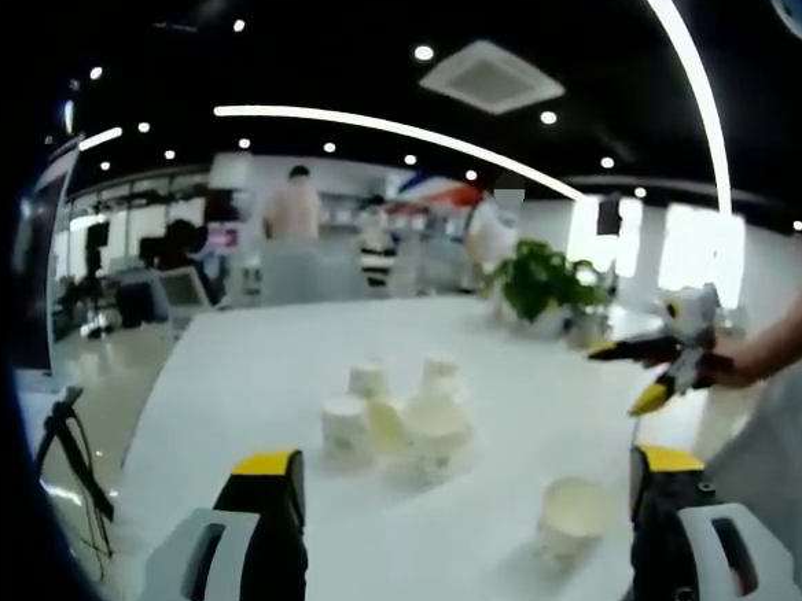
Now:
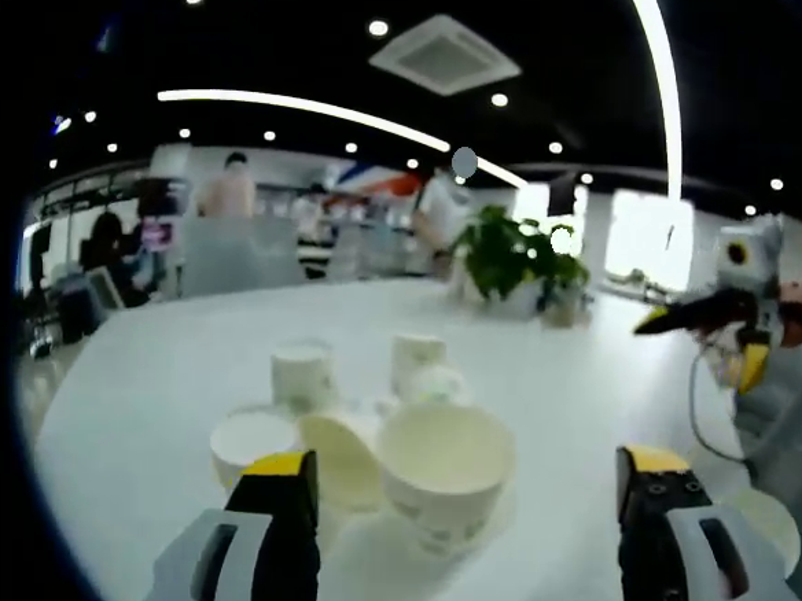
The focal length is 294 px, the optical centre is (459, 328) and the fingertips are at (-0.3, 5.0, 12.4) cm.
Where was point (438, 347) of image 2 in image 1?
[454, 368]
